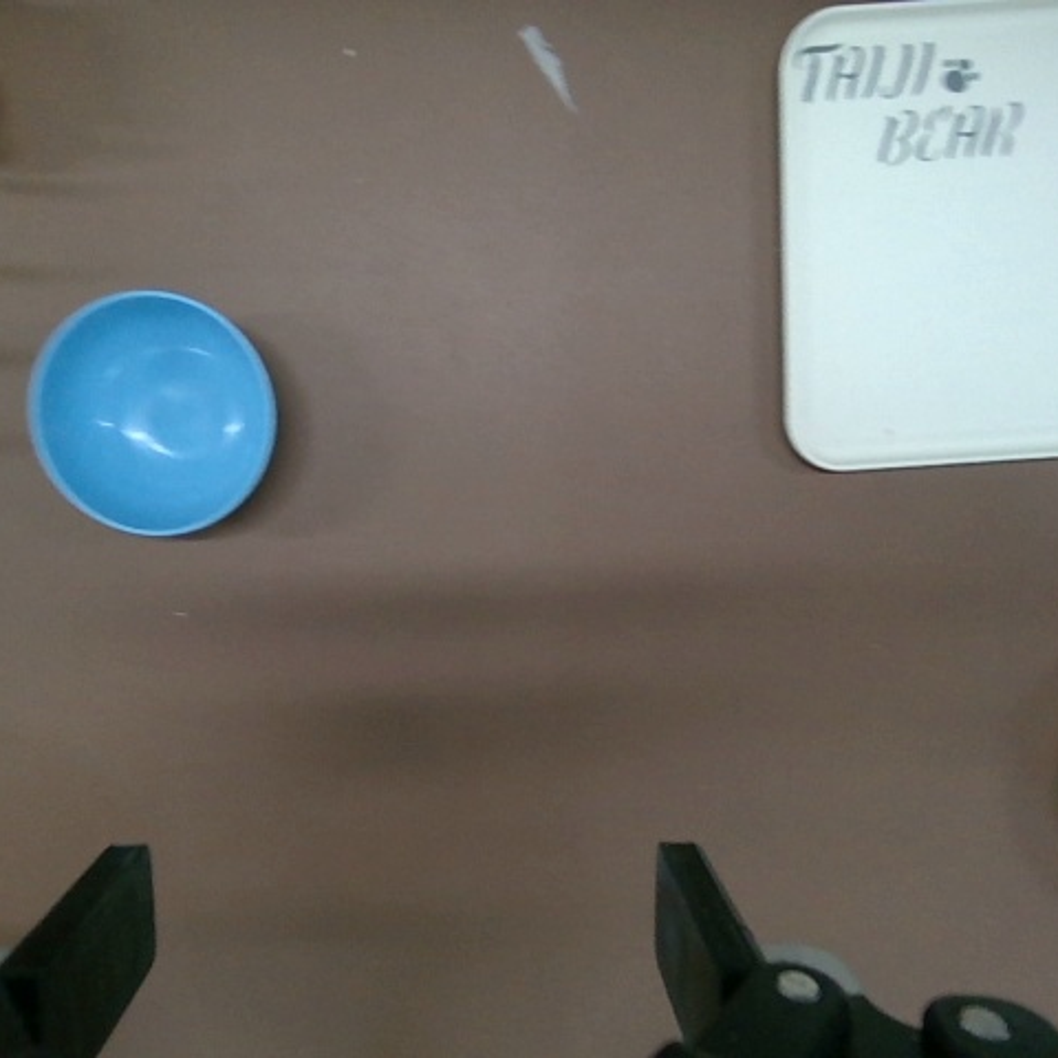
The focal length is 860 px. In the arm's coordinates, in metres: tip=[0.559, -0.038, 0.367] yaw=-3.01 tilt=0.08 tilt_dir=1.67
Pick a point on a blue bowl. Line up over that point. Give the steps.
Blue bowl: pixel (153, 408)
Spot straight below the gripper: (446, 536)
Offset right in the image: about -0.173 m
Offset up in the image: about 0.083 m
Image right, in the arm's axes = (cos(yaw), sin(yaw)) = (cos(-3.01), sin(-3.01)) = (-0.991, -0.131)
Image up, in the arm's axes = (-sin(yaw), cos(yaw)) = (0.131, -0.991)
Move = offset right * image right + offset up * image up = -0.173 * (-0.991, -0.131) + 0.083 * (0.131, -0.991) = (0.182, -0.060) m
New position = tip + move = (0.559, -0.038) + (0.182, -0.060) = (0.741, -0.098) m
Distance to move = sqrt(0.182^2 + (-0.060)^2) = 0.192 m
Already lined up (within 0.02 m)? 0.192 >= 0.02, so no
